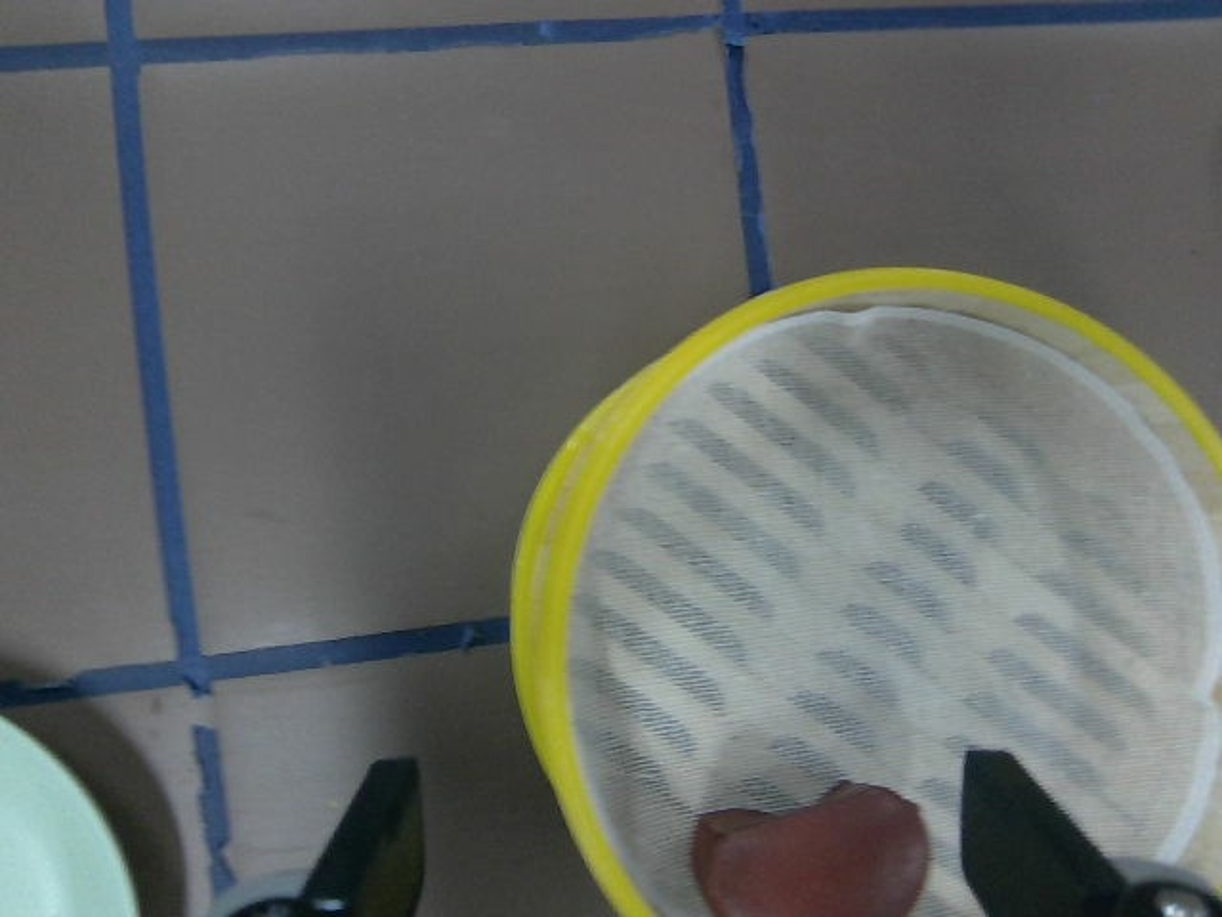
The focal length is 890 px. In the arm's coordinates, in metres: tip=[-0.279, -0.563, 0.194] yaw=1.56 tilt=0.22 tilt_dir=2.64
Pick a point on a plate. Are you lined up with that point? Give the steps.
Plate: pixel (62, 860)
Going straight down, the gripper lands at: (624, 682)
Offset right in the image ~ -0.203 m
Offset up in the image ~ -0.074 m
Image right, in the arm's axes = (cos(yaw), sin(yaw)) = (cos(1.56), sin(1.56)) = (0.011, 1.000)
Image up, in the arm's axes = (-sin(yaw), cos(yaw)) = (-1.000, 0.011)
Move = offset right * image right + offset up * image up = -0.203 * (0.011, 1.000) + (-0.074) * (-1.000, 0.011) = (0.072, -0.204) m
New position = tip + move = (-0.279, -0.563) + (0.072, -0.204) = (-0.207, -0.767) m
Length of the move = sqrt(0.072**2 + (-0.204)**2) = 0.216 m
Lined up (within 0.02 m)? 0.216 >= 0.02, so no
